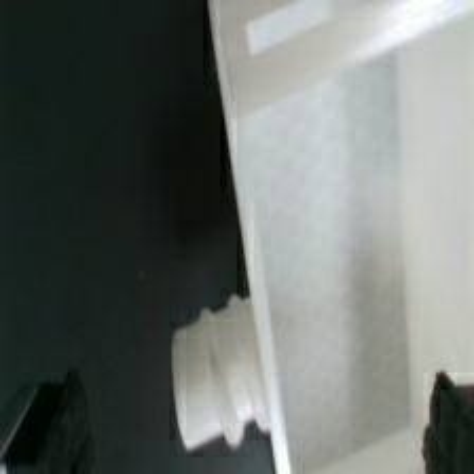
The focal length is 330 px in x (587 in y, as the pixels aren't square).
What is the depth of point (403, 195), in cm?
13.4
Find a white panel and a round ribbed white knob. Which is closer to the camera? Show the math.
White panel: at (339, 212), depth ≈ 13.3 cm
Round ribbed white knob: at (212, 371), depth ≈ 9.6 cm
Compare the depths: 9.6 < 13.3
Closer to the camera: round ribbed white knob
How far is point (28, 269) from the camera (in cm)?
12.5
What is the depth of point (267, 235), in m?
0.13
